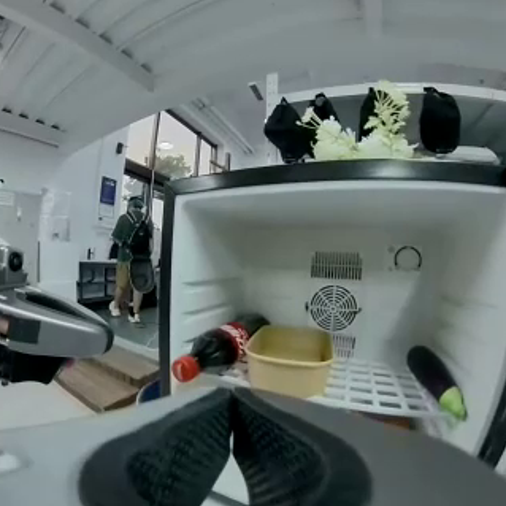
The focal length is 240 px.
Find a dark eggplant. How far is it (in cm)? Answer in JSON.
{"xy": [427, 365], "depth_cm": 26.8}
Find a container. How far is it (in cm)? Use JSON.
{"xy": [303, 348], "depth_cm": 39.7}
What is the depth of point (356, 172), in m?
0.20
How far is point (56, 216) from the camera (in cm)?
271.5
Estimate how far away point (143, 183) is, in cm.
462.8
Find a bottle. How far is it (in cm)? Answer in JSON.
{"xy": [216, 351], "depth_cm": 29.5}
